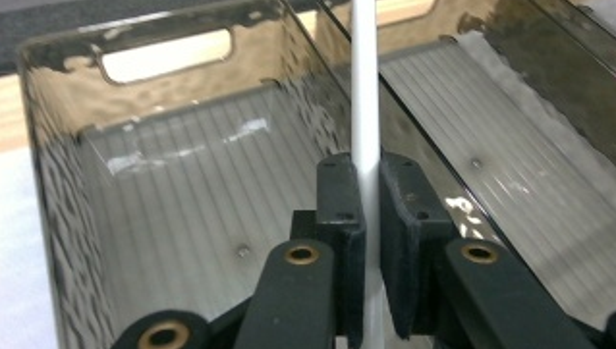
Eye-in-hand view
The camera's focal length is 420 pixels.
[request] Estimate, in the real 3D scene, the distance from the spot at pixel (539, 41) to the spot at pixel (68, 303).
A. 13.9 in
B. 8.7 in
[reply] A.
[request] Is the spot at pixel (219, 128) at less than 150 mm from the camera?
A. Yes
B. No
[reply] B.
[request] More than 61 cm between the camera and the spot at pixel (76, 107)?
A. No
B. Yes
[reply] A.
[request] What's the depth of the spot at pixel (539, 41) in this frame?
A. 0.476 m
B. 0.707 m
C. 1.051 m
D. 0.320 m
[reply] D.
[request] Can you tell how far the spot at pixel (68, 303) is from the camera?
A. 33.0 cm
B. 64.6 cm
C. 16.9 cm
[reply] C.
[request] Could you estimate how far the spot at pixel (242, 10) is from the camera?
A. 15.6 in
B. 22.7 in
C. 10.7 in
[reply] C.
